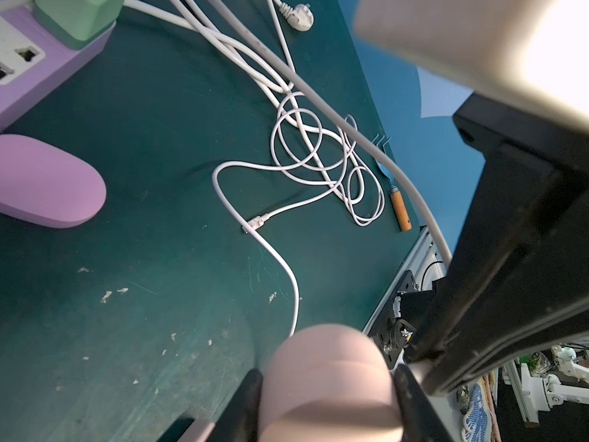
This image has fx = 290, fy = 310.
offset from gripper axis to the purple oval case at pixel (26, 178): Left by 16.1 centimetres, up by 3.2 centimetres
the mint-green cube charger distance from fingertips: 21.9 centimetres
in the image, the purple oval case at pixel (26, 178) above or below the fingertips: Above
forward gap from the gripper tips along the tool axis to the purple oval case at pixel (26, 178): 8.4 centimetres
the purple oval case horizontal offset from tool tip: Left by 16.1 centimetres
